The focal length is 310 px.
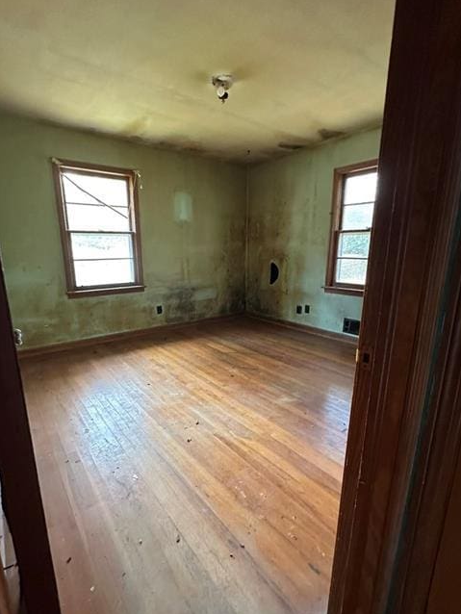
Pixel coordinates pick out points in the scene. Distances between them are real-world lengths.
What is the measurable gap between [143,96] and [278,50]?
3.99ft

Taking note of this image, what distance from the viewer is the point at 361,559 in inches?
36.3

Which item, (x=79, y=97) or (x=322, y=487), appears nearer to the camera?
(x=322, y=487)

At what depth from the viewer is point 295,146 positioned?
4231 mm

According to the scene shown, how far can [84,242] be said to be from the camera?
12.3 ft

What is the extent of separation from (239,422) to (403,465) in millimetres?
1520

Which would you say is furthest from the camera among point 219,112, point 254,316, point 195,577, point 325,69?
point 254,316

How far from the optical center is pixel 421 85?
2.25ft

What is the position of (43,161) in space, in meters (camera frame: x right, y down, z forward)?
(-2.04, -1.58, 3.36)

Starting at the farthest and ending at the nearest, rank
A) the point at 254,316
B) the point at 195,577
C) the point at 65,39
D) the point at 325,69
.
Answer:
the point at 254,316, the point at 325,69, the point at 65,39, the point at 195,577

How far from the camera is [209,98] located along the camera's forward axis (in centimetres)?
281

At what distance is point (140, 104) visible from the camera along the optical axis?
9.41ft

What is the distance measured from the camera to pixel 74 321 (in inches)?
149

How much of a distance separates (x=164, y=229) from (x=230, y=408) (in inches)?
113

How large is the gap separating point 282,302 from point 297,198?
59.7 inches

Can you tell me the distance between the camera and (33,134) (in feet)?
10.7

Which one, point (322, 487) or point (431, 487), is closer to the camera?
point (431, 487)

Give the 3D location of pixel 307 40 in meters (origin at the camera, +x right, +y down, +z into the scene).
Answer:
(0.47, -1.66, 2.06)

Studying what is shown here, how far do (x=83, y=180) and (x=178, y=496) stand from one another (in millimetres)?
3590

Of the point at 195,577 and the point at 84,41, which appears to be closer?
the point at 195,577

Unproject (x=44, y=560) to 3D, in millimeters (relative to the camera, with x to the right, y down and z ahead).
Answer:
(-404, 551, 638)

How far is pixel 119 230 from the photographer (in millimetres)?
4013

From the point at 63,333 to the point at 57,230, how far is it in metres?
1.21
